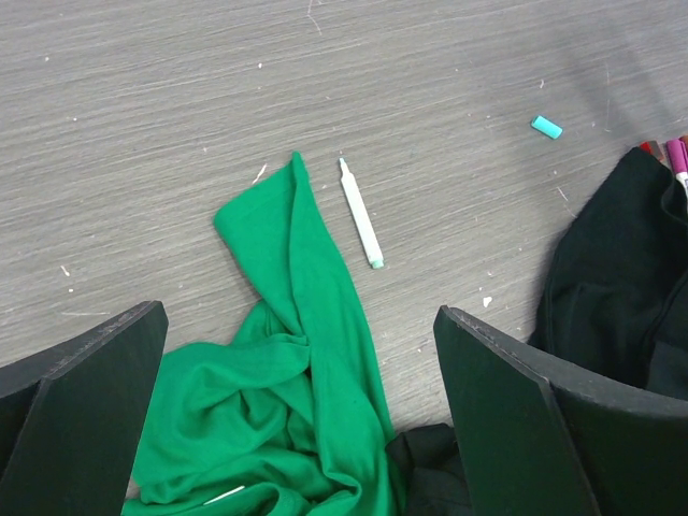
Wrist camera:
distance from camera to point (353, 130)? 465 mm
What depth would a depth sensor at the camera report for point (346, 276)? 402 mm
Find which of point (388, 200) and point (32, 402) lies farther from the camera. Point (388, 200)
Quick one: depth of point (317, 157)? 446 mm
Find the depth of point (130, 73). 429 mm
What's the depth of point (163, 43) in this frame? 447 mm
